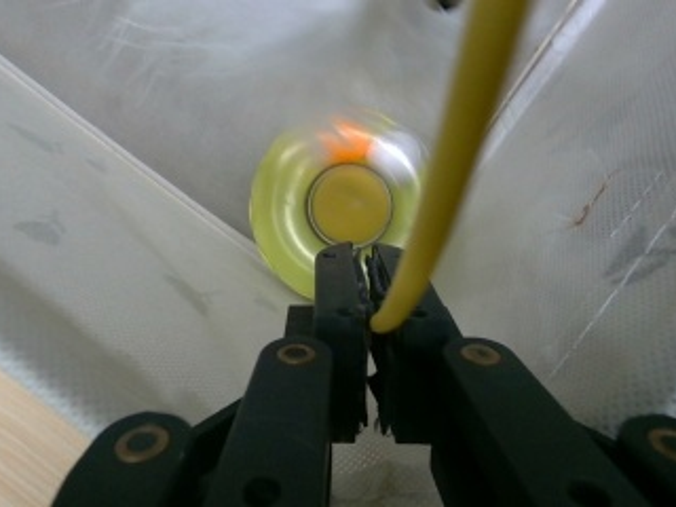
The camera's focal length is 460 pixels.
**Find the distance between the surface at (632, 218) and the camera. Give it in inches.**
3.9in

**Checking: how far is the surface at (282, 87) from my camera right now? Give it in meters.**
0.249m

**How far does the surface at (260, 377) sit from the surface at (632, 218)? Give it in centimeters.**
8.4cm

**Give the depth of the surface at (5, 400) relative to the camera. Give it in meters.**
0.275m

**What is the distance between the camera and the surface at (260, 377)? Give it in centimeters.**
6.9cm

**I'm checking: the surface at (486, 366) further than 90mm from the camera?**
No

